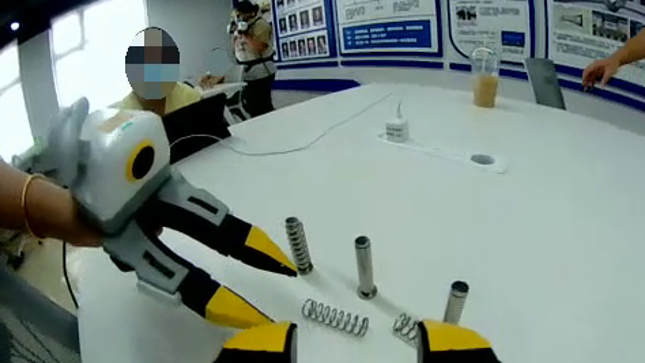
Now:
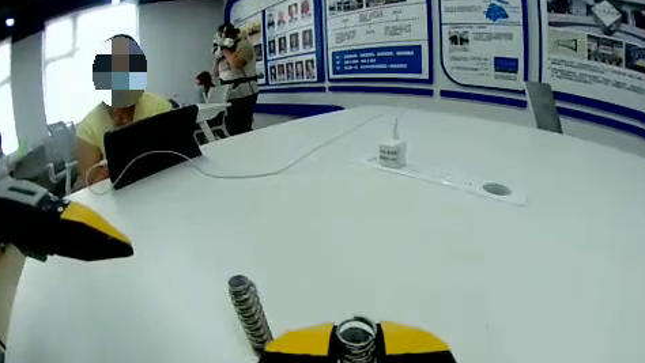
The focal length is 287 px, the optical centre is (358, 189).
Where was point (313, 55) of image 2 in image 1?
[324, 31]
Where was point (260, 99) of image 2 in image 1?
[277, 76]
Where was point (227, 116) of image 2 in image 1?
[243, 94]
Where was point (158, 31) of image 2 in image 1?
[167, 17]
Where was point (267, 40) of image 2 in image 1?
[277, 18]
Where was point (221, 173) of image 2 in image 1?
[251, 151]
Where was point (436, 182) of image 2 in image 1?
[432, 154]
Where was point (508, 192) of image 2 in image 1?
[491, 161]
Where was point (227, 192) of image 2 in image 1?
[261, 167]
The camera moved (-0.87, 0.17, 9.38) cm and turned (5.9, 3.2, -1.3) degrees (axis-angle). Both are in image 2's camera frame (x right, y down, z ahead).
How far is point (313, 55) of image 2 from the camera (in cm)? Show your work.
Match in image 1: (324, 31)
Lens distortion: too large to triangulate
Estimated depth ≈ 286.1 cm
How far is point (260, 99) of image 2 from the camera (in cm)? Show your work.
Match in image 1: (277, 76)
Lens distortion: too large to triangulate
Estimated depth ≈ 384.1 cm
